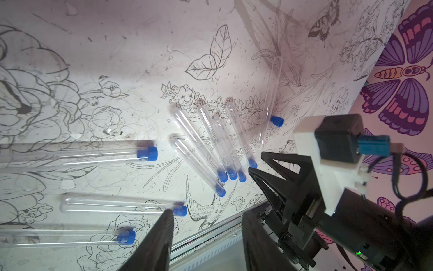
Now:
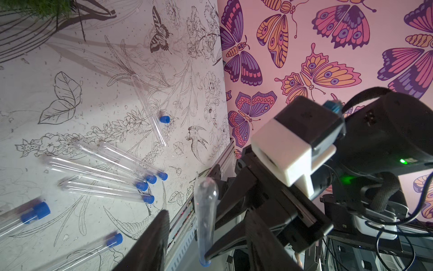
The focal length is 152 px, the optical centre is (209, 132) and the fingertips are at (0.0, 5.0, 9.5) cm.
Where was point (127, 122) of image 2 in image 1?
[245, 106]
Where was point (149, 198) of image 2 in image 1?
[221, 189]
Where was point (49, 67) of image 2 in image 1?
[220, 16]
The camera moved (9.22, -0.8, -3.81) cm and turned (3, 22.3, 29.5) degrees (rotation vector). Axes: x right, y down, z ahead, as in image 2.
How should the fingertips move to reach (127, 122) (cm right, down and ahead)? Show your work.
Same point in image 1: (245, 106)
Lens distortion: small
With the camera's turn undone = (245, 106) rotated by (-3, -22.3, -29.5) degrees = (172, 115)
Disparity in x = 172 - 127 = 45 px
Pixels from centre = 172 - 209 = -37 px
Depth = (focal length * move right - pixels from centre * move ahead) / disparity = (152 * 9.22 - (-37) * (-3.81)) / 45 = (1401.44 - 140.97) / 45 = 1260.47 / 45 = 28.0 cm
Right of the camera = (x - centre x) * depth / focal length = (127 - 209) * 28.0 / 152 = -15.1 cm
Down from the camera = (y - centre y) * depth / focal length = (122 - 132) * 28.0 / 152 = -1.8 cm
From the fingertips = (right, down, depth) - fingertips = (-15.1, -1.8, 28.0) - (0.0, 5.0, 9.5) = (-15.1, -6.8, 18.5) cm
Between the fingers? no
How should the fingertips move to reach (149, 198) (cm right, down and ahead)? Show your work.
Same point in image 1: (221, 189)
Lens distortion: small
With the camera's turn undone = (221, 189) rotated by (-3, -22.3, -29.5) degrees = (193, 200)
Disparity in x = 193 - 149 = 44 px
Pixels from centre = 193 - 209 = -16 px
Depth = (focal length * move right - pixels from centre * move ahead) / disparity = (152 * 9.22 - (-16) * (-3.81)) / 44 = (1401.44 - 60.96) / 44 = 1340.48 / 44 = 30.5 cm
Right of the camera: about -12.1 cm
Down from the camera: about 12.3 cm
From the fingertips = (right, down, depth) - fingertips = (-12.1, 12.3, 30.5) - (0.0, 5.0, 9.5) = (-12.1, 7.3, 21.0) cm
Between the fingers? no
